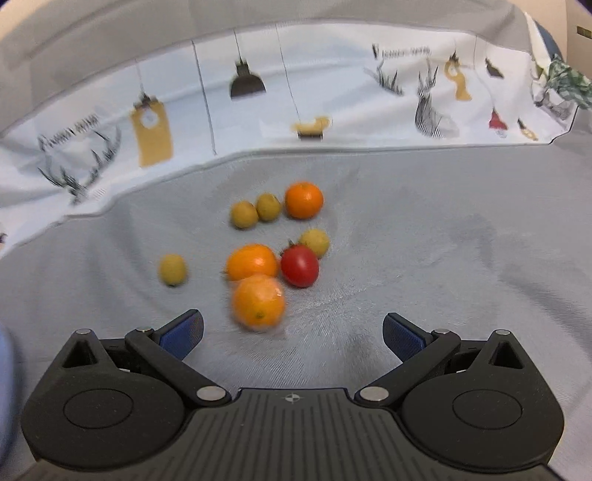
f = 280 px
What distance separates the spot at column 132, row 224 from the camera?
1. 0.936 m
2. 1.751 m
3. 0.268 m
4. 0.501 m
3
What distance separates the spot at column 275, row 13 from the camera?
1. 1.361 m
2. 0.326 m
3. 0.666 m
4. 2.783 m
2
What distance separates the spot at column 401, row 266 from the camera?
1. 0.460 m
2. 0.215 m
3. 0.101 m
2
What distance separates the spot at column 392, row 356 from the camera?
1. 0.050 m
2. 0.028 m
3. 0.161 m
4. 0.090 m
3
